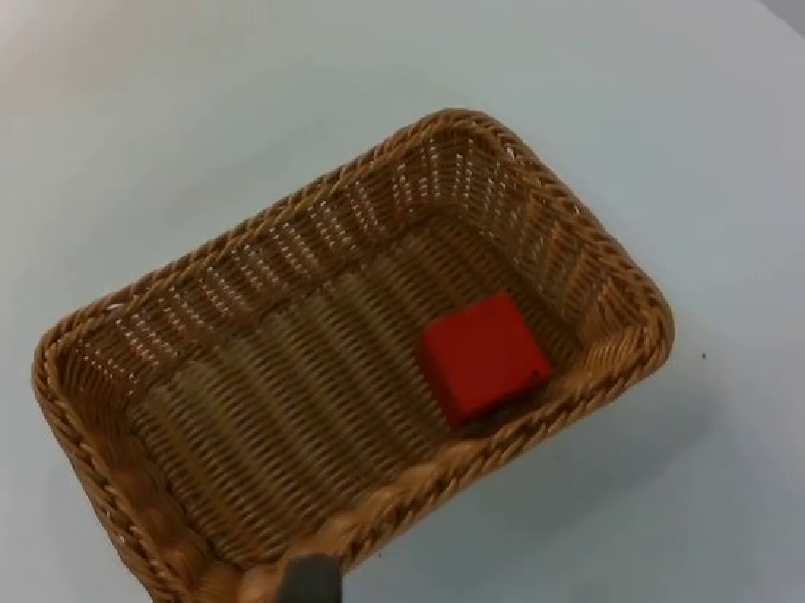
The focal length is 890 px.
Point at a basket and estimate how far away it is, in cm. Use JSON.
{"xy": [244, 416], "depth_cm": 49.3}
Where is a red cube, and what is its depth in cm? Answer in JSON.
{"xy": [481, 358], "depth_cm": 44.2}
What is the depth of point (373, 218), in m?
0.518
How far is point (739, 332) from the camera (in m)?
0.511
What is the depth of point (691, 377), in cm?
50.2
